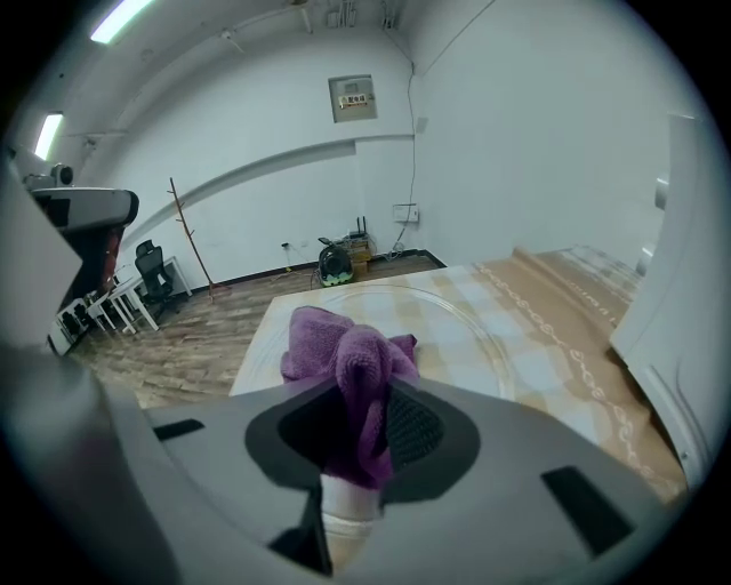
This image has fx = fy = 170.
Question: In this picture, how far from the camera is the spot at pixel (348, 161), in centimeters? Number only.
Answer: 168.4

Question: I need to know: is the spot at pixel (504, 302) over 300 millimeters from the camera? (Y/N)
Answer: N

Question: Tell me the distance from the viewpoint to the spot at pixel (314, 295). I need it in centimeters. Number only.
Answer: 27.4

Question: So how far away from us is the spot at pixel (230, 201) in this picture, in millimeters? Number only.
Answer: 1724

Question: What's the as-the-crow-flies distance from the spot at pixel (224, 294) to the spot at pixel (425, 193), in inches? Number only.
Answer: 115.2

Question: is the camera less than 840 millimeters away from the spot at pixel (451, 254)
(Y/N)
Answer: N

